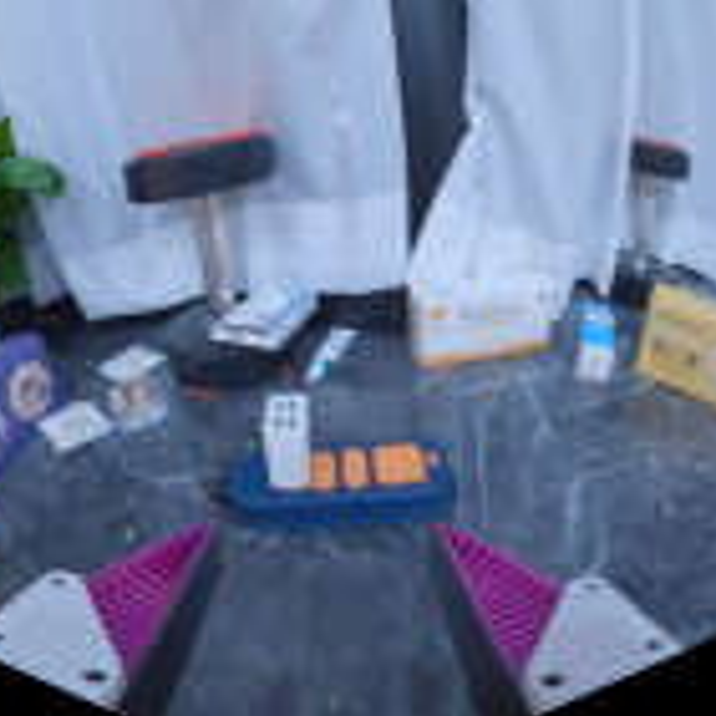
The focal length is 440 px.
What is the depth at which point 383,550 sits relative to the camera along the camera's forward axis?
297 millimetres

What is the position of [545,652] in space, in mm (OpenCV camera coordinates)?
(41, 62, 71)

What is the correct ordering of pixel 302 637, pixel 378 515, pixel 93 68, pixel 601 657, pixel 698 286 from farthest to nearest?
pixel 698 286 > pixel 93 68 > pixel 378 515 > pixel 302 637 > pixel 601 657

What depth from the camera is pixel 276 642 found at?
0.233 metres

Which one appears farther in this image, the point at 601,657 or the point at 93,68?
the point at 93,68

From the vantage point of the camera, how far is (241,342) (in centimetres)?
44.1

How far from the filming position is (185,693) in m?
0.194

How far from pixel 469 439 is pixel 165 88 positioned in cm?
49.8

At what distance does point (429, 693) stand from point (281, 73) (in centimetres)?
52.3

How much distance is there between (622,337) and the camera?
0.537 meters

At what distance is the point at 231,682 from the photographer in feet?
0.672

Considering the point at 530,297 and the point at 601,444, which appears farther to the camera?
the point at 530,297

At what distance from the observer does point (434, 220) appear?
48.5cm

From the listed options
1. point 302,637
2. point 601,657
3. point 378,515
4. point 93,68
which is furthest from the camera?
point 93,68

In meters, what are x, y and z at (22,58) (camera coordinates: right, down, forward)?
(-0.377, -0.349, 0.297)

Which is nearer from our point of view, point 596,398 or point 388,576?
point 388,576

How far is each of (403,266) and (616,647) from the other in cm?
47.3

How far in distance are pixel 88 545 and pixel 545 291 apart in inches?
21.08

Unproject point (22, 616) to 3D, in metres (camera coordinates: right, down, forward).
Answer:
(-0.074, 0.059, 0.064)

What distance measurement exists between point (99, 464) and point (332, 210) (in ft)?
1.227

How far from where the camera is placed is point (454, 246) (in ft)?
1.652

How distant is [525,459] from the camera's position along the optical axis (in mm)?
365

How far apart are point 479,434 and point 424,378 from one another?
0.346ft
